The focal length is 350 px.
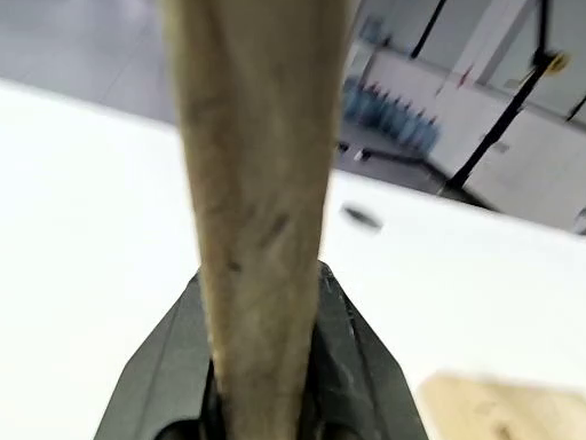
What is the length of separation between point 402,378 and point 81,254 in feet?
0.793

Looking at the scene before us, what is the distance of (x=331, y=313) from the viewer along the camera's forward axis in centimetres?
6.9

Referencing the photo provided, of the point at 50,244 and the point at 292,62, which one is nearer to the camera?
the point at 292,62

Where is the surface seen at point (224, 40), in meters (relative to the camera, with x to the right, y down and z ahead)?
(-0.007, -0.018, 0.036)

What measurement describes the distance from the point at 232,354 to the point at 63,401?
161 millimetres

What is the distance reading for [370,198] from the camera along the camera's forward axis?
0.520 metres

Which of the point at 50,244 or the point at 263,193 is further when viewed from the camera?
the point at 50,244

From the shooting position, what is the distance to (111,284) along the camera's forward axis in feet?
0.733

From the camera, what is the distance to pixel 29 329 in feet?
0.588

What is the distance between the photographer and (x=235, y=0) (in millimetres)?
34

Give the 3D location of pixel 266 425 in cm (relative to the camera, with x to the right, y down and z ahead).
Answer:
(-0.5, 3.6, 6.0)

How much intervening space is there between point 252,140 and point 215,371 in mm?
38

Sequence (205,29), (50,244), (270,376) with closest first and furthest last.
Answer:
(205,29) → (270,376) → (50,244)

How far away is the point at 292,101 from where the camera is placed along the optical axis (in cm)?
3.9

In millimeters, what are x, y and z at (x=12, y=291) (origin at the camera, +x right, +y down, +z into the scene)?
(-165, 42, 193)

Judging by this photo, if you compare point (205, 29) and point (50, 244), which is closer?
point (205, 29)

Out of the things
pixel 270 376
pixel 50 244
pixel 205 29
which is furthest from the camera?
pixel 50 244

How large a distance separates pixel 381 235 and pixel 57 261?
0.338 m

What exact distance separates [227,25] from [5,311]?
0.735ft

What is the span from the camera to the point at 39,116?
1.191ft

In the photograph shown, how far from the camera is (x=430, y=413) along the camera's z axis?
229 mm

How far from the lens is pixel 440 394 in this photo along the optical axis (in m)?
0.230
